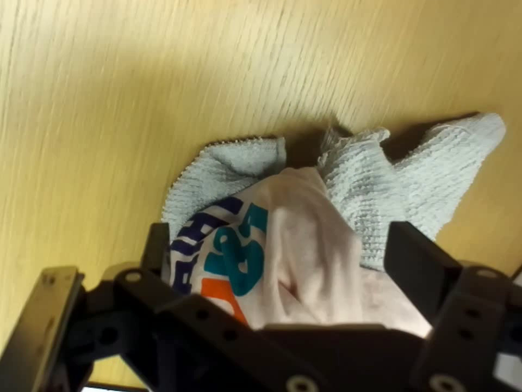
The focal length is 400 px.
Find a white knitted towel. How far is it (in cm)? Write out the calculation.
Pixel: (231, 164)
Edge pixels: (162, 210), (275, 138)
Size in pixels = √((275 − 162)² + (210 − 138)²) = 134 px
Physical size ≈ 9.6 cm
Depth = focal length × physical size ÷ size in pixels = 400 × 9.6 ÷ 134 = 28.7 cm
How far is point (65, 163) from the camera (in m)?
0.274
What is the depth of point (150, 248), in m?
0.133
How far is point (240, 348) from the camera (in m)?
0.081
